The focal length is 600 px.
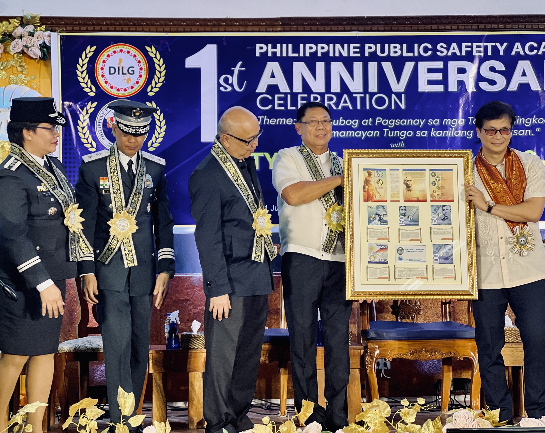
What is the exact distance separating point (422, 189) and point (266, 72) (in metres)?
1.81

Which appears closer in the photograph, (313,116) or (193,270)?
(313,116)

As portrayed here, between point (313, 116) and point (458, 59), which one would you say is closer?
point (313, 116)

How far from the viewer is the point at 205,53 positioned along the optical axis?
453cm

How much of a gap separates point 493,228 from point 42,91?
3.33m

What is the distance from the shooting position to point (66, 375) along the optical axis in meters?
4.49

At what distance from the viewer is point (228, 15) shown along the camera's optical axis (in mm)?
4547

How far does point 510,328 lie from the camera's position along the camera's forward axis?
3865mm

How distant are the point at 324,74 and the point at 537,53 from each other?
160cm

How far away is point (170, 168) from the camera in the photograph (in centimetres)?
454

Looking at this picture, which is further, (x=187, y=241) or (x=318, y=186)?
(x=187, y=241)

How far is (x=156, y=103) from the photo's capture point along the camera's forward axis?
454cm

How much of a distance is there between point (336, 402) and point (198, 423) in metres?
1.08

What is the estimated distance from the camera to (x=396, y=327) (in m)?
3.82

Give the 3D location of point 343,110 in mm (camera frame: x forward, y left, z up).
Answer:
(4559, -533, 799)

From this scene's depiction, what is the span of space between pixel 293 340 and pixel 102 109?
2.44m

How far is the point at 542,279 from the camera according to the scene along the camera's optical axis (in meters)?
3.07

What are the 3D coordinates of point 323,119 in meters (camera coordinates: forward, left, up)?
(3.26, -0.27, 0.52)

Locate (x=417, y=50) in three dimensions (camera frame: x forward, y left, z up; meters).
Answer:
(4.54, -1.09, 1.24)

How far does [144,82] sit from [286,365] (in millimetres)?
2324

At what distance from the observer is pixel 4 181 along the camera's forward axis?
288cm
